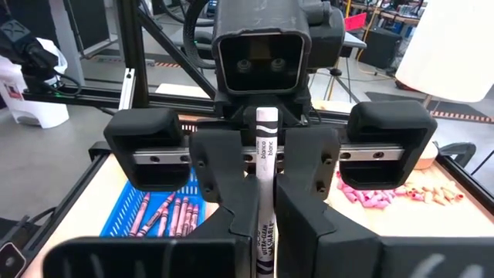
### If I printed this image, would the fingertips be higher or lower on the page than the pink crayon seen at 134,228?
higher

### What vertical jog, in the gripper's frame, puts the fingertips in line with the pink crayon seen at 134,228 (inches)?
7.0 inches down

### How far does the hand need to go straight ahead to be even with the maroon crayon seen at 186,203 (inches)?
9.3 inches

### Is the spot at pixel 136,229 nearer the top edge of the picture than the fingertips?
no

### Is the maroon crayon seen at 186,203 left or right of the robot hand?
left

